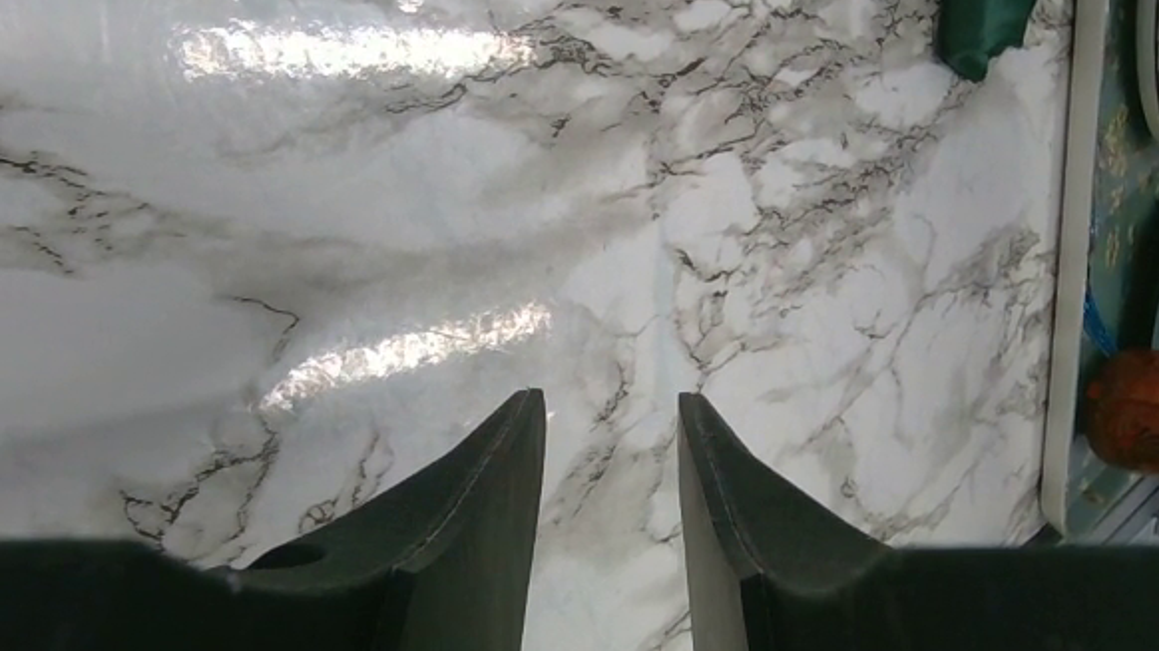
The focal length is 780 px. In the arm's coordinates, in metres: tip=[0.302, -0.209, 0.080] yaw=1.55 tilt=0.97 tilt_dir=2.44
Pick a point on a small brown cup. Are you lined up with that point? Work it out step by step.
Small brown cup: pixel (1148, 397)
Going straight down, the gripper lands at: (441, 353)
Error right in the picture ~ 0.439 m
Error up in the picture ~ -0.091 m
Picture right, in the arm's axes = (cos(yaw), sin(yaw)) = (cos(1.55), sin(1.55)) = (0.021, 1.000)
Picture up, in the arm's axes = (-sin(yaw), cos(yaw)) = (-1.000, 0.021)
Move = error right * picture right + error up * picture up = 0.439 * (0.021, 1.000) + (-0.091) * (-1.000, 0.021) = (0.100, 0.437) m
Target = tip + move = (0.302, -0.209) + (0.100, 0.437) = (0.402, 0.228) m
Distance to move = sqrt(0.100**2 + 0.437**2) = 0.448 m
Lined up (within 0.02 m)? 0.448 >= 0.02, so no
